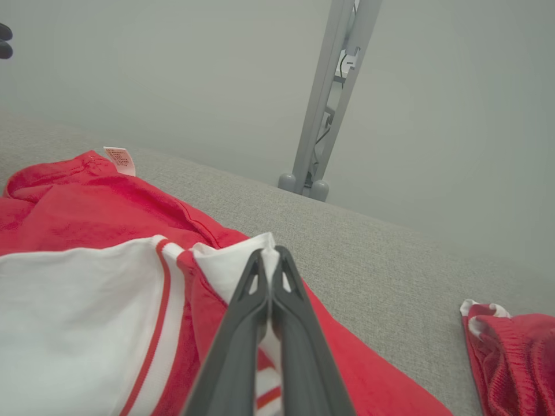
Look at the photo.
<question>Camera-to-spot at pixel (518, 375) range? Round it.</question>
<answer>I'd say 0.17 m.</answer>
<question>Depth to the spot at pixel (543, 17), please. Round it.</question>
<answer>The depth is 0.42 m.</answer>
<question>How far off is the spot at pixel (42, 351) from whoever took this picture? Round it.</question>
<answer>It's 0.12 m away.</answer>
<question>Which is nearer to us in this shot, the spot at pixel (80, 28) or the spot at pixel (318, 290)?</question>
<answer>The spot at pixel (318, 290) is the nearer one.</answer>
<question>how far away is the spot at pixel (529, 51) from the camera in this shot
Round it.</question>
<answer>Approximately 0.44 m.</answer>
